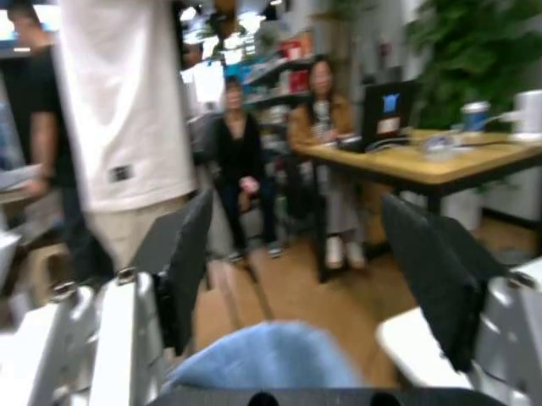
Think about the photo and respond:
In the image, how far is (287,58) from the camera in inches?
101.73

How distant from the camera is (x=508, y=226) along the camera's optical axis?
7.514 feet

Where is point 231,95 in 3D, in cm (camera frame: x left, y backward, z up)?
(30.4, -214.1, 63.7)

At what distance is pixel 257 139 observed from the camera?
2.31 metres

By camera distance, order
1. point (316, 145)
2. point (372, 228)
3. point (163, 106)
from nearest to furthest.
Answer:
point (163, 106) → point (316, 145) → point (372, 228)

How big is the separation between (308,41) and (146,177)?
7.253ft

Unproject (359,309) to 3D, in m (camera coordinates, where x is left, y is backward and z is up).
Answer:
(-0.546, -1.679, -0.489)

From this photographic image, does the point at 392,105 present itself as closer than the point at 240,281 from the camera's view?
Yes

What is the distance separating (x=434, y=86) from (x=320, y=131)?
993mm

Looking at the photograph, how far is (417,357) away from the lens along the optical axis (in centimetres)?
29.3

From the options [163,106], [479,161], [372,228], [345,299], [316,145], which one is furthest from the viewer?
[372,228]

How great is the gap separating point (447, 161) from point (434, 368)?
3.294ft

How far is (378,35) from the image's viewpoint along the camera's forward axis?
3.18 meters

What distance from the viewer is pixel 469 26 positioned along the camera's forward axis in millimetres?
2062

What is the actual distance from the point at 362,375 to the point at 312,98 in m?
1.56

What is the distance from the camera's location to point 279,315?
1.73 meters

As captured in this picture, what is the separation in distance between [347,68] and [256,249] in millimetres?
2093

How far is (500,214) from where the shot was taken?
238.6 centimetres

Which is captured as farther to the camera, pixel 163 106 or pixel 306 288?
pixel 306 288

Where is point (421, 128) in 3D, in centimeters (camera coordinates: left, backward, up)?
(-131.6, -238.9, 49.6)

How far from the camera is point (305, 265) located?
2208mm

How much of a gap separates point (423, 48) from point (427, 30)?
0.14m

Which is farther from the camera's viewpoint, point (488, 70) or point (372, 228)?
point (372, 228)
